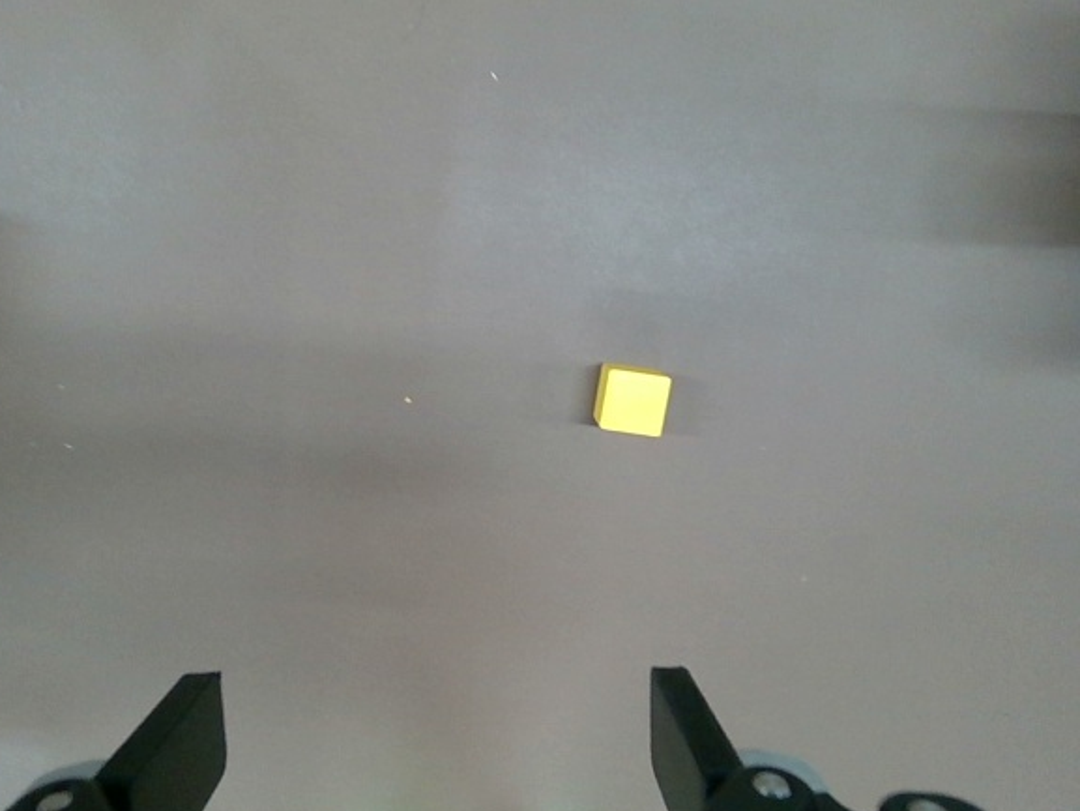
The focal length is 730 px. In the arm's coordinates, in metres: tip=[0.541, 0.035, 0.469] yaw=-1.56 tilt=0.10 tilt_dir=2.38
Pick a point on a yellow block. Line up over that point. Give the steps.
Yellow block: pixel (633, 396)
Spot straight below the gripper: (504, 387)
Offset right in the image: about 0.103 m
Offset up in the image: about 0.000 m
Image right, in the arm's axes = (cos(yaw), sin(yaw)) = (cos(-1.56), sin(-1.56)) = (0.011, -1.000)
Image up, in the arm's axes = (-sin(yaw), cos(yaw)) = (1.000, 0.011)
Move = offset right * image right + offset up * image up = 0.103 * (0.011, -1.000) + 0.000 * (1.000, 0.011) = (0.001, -0.103) m
New position = tip + move = (0.541, 0.035) + (0.001, -0.103) = (0.542, -0.068) m
Distance to move = sqrt(0.001^2 + (-0.103)^2) = 0.103 m
Lined up before moving (within 0.02 m)? 0.103 >= 0.02, so no
